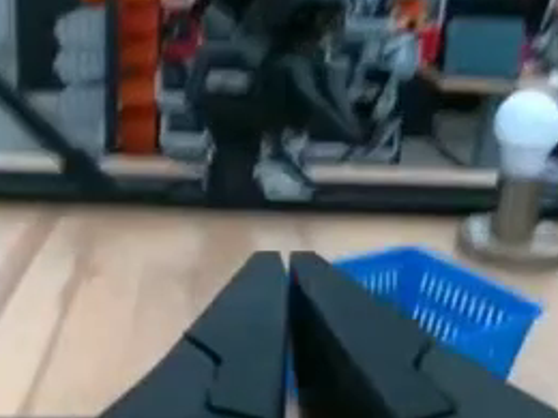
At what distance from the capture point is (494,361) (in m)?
0.417

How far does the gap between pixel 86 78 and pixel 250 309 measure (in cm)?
262.7

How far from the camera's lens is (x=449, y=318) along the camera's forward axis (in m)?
0.486

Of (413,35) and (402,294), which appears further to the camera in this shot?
(413,35)

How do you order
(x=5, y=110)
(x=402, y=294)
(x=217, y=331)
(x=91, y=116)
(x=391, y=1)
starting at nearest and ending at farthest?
(x=217, y=331) → (x=402, y=294) → (x=5, y=110) → (x=391, y=1) → (x=91, y=116)

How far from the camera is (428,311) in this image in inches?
19.66

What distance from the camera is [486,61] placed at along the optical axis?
2148 mm

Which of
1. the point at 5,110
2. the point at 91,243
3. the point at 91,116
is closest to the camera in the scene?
the point at 91,243

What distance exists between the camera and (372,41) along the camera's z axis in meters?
2.148

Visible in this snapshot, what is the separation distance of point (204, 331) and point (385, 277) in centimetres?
42.8

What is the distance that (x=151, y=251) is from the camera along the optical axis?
0.606 m

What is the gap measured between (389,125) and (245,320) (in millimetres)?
2297

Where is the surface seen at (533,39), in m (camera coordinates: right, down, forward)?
(0.803, -0.543, 2.258)

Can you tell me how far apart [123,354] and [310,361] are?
38.6cm

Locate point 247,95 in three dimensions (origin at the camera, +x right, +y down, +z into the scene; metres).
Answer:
(-0.025, -0.087, 0.529)

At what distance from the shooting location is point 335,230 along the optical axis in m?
0.688

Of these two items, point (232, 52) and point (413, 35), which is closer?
point (232, 52)

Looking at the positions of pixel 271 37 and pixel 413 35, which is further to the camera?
pixel 413 35

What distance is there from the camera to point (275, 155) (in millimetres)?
739

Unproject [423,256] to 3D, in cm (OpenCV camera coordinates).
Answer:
(10.0, 3.2, 50.2)

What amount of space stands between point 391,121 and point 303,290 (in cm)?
228.1

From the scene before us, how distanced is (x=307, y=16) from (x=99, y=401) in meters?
0.324

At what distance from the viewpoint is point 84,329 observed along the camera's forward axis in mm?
476
